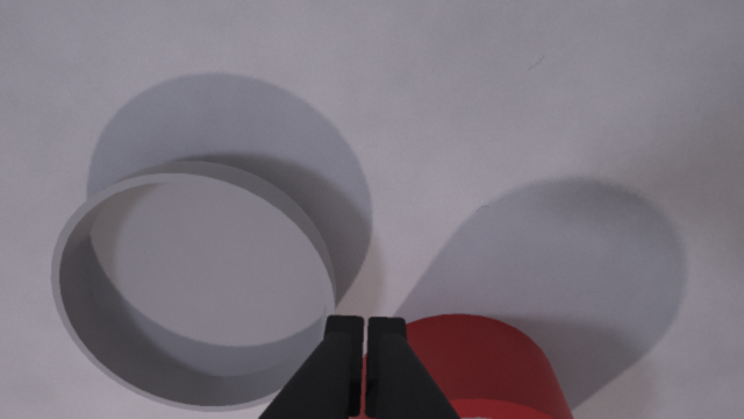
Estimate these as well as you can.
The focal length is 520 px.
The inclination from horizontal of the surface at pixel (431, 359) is 90 degrees.
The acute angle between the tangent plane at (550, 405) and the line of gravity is 0 degrees.
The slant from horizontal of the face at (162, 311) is 0 degrees.
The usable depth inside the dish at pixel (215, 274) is 1.6 cm.
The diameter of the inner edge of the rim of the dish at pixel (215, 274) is 9.8 cm.
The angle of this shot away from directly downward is 24 degrees.
